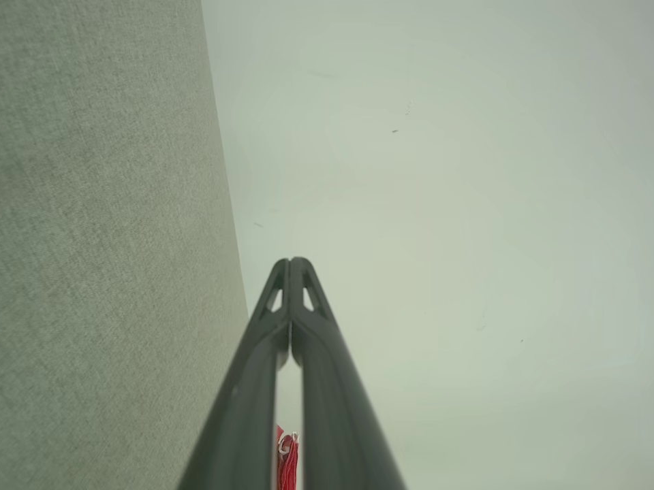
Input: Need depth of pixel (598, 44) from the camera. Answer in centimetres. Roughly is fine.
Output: 39 cm
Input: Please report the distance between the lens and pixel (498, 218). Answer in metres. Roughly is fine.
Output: 0.47 m
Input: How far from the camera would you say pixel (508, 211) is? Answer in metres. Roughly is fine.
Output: 0.46 m
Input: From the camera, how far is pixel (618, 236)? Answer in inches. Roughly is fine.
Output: 19 in
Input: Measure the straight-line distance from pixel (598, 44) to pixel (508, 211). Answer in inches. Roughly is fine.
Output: 8 in
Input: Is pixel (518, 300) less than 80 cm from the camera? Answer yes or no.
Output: Yes
